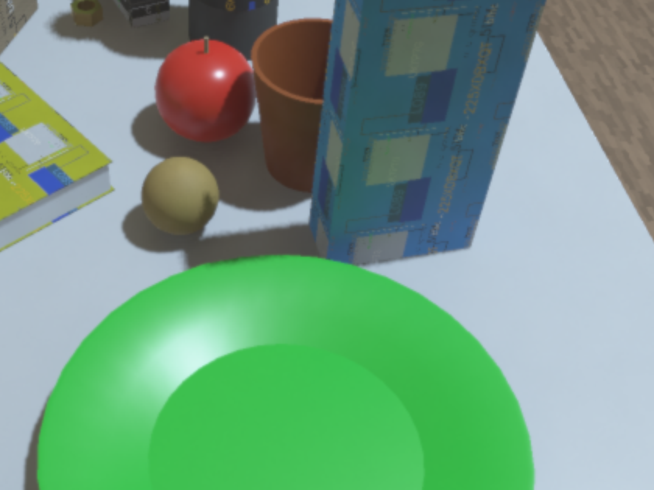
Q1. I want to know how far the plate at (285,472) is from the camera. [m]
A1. 0.454 metres

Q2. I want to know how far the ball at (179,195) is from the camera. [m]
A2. 0.523 metres

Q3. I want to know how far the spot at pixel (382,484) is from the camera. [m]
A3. 0.454 metres

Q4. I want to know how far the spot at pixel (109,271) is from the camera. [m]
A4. 0.531 metres

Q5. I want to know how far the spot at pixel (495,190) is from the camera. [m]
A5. 0.603 metres

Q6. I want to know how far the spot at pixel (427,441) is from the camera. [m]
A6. 0.471 metres

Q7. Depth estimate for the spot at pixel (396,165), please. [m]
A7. 0.501 metres

